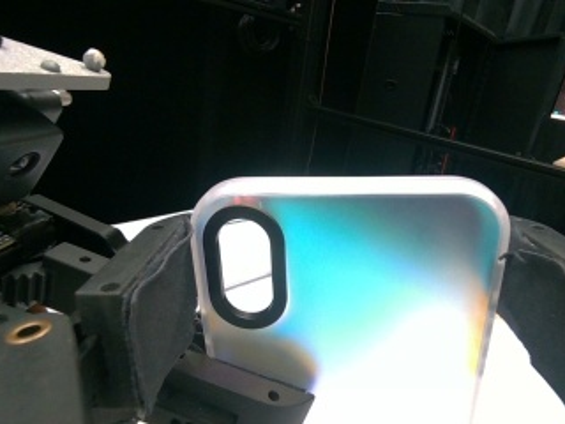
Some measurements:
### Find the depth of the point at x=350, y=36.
Approximately 1.410 metres.

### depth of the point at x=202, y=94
Approximately 1.146 metres.

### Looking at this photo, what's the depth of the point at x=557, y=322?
Approximately 0.069 metres.

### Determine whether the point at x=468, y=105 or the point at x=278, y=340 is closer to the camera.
The point at x=278, y=340.

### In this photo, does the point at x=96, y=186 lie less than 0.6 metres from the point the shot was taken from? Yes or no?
No.

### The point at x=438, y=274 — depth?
Approximately 0.079 metres.

